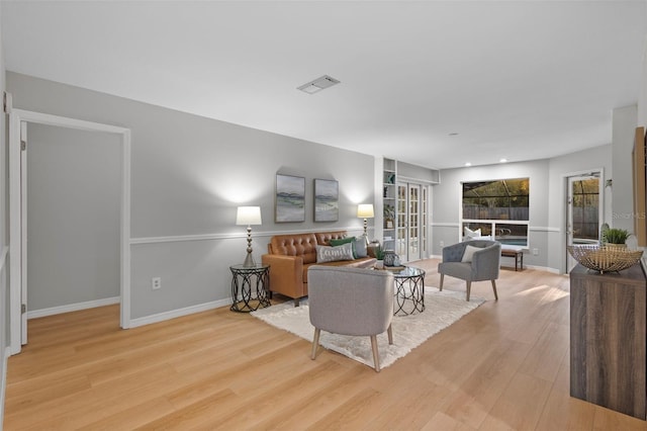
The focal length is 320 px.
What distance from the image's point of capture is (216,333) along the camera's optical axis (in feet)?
10.5

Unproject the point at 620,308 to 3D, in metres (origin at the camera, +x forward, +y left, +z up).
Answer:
(1.98, -1.85, -0.58)

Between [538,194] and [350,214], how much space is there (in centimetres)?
426

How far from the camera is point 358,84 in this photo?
2.89m

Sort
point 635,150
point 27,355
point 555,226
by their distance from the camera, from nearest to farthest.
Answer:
point 635,150, point 27,355, point 555,226

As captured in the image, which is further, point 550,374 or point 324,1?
point 550,374

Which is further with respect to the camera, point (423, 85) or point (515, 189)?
point (515, 189)

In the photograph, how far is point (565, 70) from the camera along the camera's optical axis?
8.53 ft

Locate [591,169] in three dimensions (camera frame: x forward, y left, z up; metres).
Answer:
(5.77, -4.89, 0.84)

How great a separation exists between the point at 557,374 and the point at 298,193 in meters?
3.72

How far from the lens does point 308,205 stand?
17.2 feet

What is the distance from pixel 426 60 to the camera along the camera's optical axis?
2.44 metres

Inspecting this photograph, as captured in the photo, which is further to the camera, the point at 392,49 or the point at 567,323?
the point at 567,323

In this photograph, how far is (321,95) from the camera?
3158 mm

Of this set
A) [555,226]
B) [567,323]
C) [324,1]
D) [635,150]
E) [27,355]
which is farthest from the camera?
[555,226]

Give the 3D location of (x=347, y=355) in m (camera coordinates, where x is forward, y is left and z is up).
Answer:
(2.66, -0.20, -1.18)

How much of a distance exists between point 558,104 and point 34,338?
230 inches

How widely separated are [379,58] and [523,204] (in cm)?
644

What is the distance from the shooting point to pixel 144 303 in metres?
3.43

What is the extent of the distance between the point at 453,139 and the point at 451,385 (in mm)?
3788

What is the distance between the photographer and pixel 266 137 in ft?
15.0

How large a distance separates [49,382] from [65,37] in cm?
244

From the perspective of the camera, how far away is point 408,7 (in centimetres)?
183
